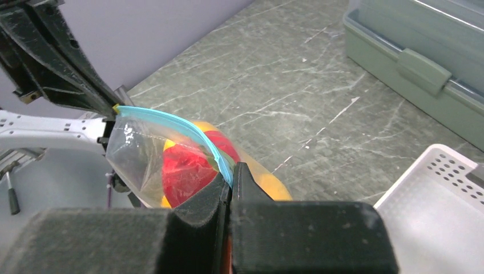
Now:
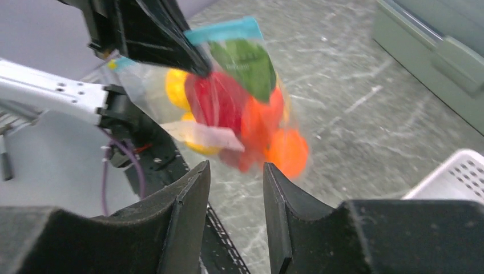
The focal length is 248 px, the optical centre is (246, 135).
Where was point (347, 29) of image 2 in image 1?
[324, 50]
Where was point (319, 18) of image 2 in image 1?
[298, 42]
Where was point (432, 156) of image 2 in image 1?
[411, 154]
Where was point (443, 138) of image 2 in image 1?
[419, 138]
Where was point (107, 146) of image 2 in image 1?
[110, 173]
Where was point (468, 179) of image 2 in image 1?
[444, 171]
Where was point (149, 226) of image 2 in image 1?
on the gripper
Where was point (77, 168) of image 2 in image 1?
[82, 196]
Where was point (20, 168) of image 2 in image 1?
[26, 202]
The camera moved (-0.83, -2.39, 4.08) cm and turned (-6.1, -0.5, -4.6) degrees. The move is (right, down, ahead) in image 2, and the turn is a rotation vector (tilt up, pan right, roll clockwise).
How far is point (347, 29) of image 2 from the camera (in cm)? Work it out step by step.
Same point in image 1: (324, 50)
Lens distortion: small
Corrected for the turn = (324, 50) rotated by (6.1, 0.5, 4.6) degrees = (338, 26)
Disparity in x = 338 − 347 = -9 px, too small to triangulate
Depth by eye ≈ 59.5 cm
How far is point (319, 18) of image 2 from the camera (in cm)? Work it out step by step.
Same point in image 1: (298, 42)
Lens distortion: small
Corrected for the turn = (298, 42) rotated by (6.1, 0.5, 4.6) degrees = (311, 15)
Disparity in x = 311 − 319 = -8 px, too small to triangulate
Depth by eye ≈ 62.5 cm
